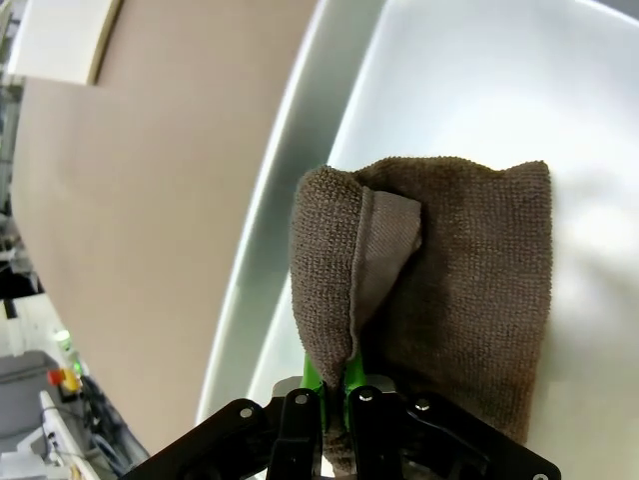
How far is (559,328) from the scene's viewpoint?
0.382ft

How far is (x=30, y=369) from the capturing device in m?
2.716

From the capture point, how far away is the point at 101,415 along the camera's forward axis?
661mm

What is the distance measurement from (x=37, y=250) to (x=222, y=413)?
572 mm

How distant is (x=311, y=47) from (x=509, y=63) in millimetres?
81

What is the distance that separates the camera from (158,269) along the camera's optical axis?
0.829ft

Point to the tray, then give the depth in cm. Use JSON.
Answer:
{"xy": [480, 81], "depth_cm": 12.4}

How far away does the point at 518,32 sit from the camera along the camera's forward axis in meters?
0.112

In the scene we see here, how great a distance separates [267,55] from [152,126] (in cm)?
11.7

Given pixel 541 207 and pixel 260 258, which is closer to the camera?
pixel 541 207

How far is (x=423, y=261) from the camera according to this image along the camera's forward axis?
0.124 metres

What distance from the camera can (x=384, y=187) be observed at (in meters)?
0.122

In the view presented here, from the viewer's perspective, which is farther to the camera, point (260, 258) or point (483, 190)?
point (260, 258)

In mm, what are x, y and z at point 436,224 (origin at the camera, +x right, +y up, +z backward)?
(40, 8, -120)

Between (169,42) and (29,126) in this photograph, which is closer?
(169,42)

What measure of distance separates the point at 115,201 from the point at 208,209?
0.432 feet

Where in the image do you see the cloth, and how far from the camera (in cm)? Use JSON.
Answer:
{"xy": [459, 260], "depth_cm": 11.9}

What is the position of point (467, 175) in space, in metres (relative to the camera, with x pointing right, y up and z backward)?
(0.049, 0.024, -0.113)

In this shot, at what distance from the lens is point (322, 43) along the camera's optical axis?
0.137 meters
